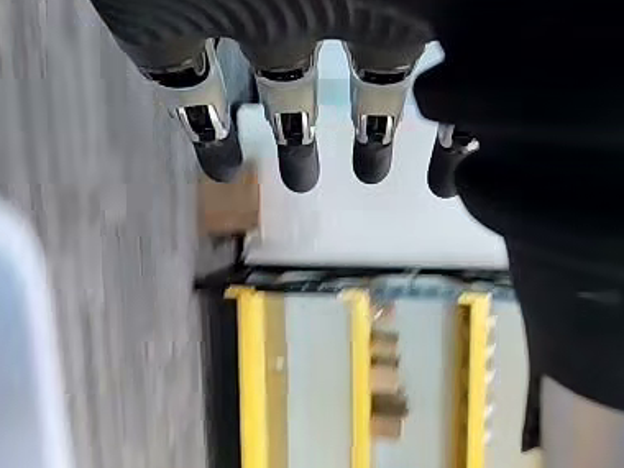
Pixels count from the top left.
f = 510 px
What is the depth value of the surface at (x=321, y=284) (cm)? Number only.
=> 139.6
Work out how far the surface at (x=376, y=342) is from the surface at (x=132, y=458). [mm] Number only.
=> 746
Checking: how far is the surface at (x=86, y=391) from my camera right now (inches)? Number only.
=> 37.2
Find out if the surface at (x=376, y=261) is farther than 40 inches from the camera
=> Yes.
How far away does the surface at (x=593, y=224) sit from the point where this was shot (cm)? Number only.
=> 5.3
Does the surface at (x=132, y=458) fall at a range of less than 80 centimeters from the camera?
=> No.
